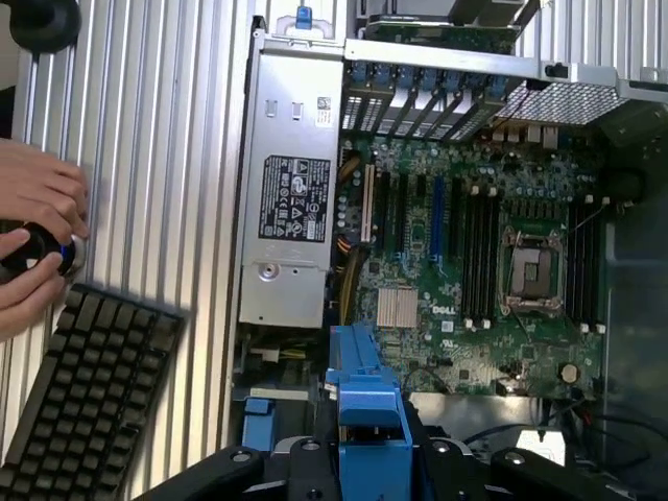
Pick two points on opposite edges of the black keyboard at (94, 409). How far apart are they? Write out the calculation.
Real span ≈ 12.0 cm
Endpoints: (32, 386), (141, 428)
Apparent span = √((141 − 32)² + (428 − 386)²) = 117 px
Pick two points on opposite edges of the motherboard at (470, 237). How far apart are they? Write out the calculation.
Real span ≈ 28.9 cm
Endpoints: (466, 393), (474, 142)
Apparent span = √((474 − 466)² + (393 − 142)²) = 251 px
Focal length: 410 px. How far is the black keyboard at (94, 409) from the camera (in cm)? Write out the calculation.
Distance from the camera = focal length × real span / apparent span = 410 × 12.0 / 117 = 42.1 cm
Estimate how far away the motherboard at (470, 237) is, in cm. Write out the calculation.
Distance from the camera = focal length × real span / apparent span = 410 × 28.9 / 251 = 47.2 cm
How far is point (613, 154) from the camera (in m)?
0.477
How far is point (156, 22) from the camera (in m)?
0.484
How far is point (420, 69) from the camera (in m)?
0.336
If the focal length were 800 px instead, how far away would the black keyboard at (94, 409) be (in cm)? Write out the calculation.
Distance from the camera = focal length × real span / apparent span = 800 × 12.0 / 117 = 82.1 cm
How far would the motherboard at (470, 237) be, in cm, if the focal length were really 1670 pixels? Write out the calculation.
Distance from the camera = focal length × real span / apparent span = 1670 × 28.9 / 251 = 192.3 cm
